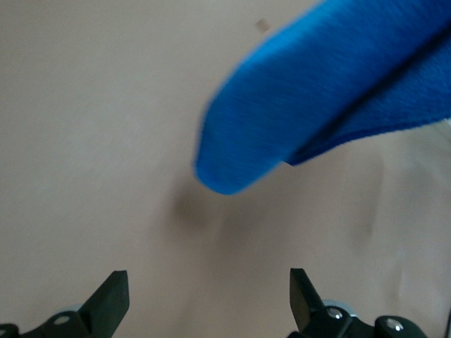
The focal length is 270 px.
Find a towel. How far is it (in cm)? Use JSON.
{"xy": [359, 68], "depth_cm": 18.0}
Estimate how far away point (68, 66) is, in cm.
35.5
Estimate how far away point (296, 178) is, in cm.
49.4
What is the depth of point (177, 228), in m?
0.373
